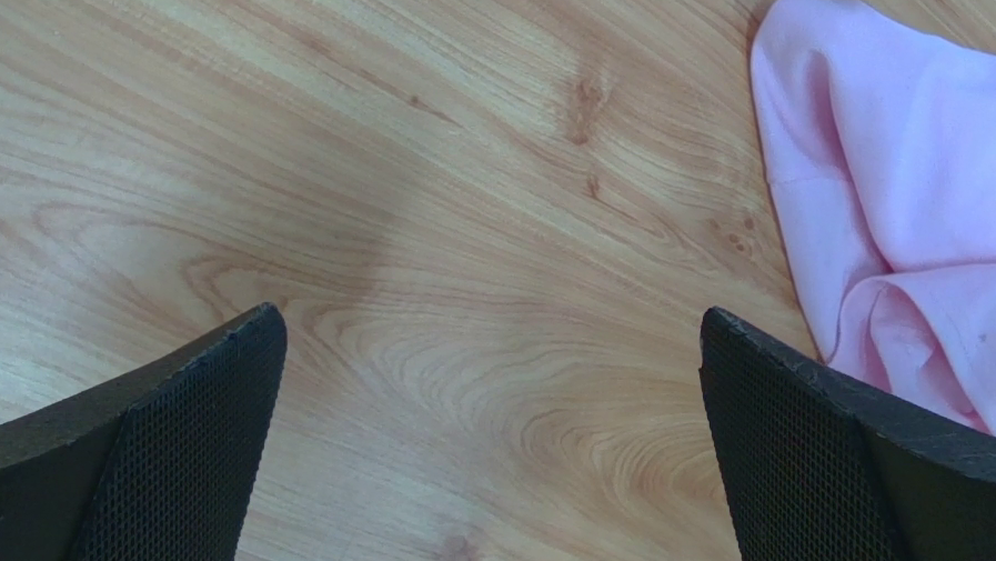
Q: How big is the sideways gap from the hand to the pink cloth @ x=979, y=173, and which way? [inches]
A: Something like 9.1in to the right.
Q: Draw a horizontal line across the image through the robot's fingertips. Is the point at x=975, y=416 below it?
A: Yes.
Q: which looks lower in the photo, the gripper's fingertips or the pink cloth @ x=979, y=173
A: In the photo, the gripper's fingertips appear lower than the pink cloth @ x=979, y=173.
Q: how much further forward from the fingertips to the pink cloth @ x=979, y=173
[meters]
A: Roughly 0.161m.
